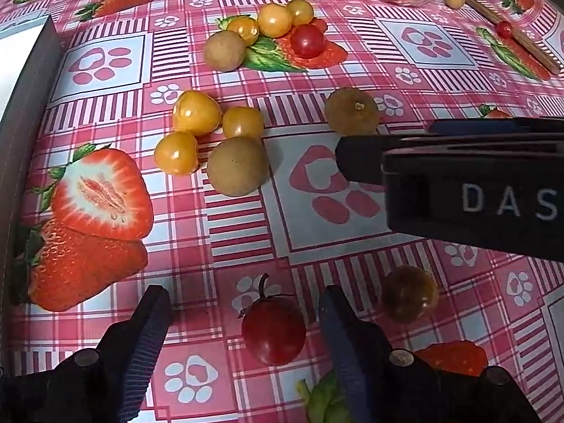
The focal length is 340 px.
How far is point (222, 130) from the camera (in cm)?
17.0
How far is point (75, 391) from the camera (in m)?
0.061
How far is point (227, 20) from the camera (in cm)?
23.0
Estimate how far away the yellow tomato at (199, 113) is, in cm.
16.0
